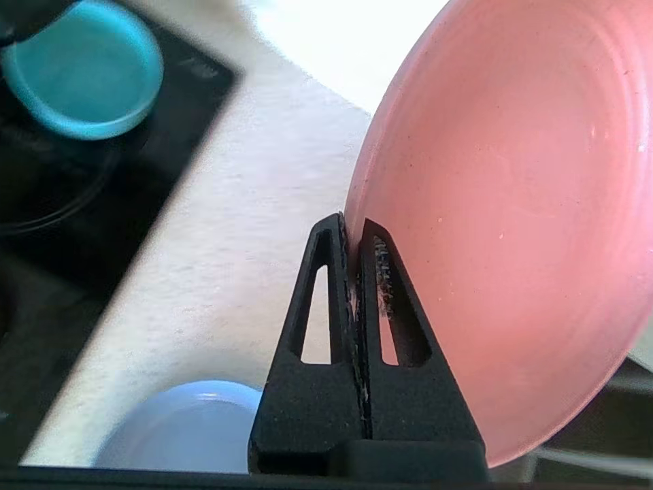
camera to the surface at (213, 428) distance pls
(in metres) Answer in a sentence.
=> The surface at (213, 428) appears at a camera distance of 0.419 m.
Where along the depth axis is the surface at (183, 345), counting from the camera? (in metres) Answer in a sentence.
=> The surface at (183, 345) sits 0.416 m from the camera.
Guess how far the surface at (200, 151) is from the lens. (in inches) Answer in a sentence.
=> Relative to the camera, the surface at (200, 151) sits at a depth of 17.9 in.
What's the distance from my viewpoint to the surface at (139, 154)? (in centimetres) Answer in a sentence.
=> The surface at (139, 154) appears at a camera distance of 42.8 cm.
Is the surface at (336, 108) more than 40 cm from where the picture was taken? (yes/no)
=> Yes.
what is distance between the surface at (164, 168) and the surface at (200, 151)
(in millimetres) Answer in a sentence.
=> The segment joining the surface at (164, 168) and the surface at (200, 151) has a length of 42 mm.
